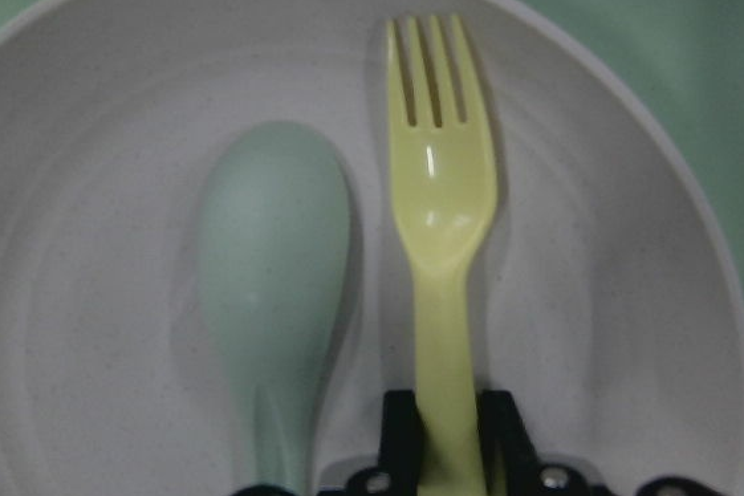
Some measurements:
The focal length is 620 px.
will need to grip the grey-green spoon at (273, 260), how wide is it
0.03 m

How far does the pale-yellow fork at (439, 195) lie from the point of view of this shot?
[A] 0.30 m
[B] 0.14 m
B

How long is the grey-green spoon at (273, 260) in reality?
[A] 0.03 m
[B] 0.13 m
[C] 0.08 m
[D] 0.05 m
C

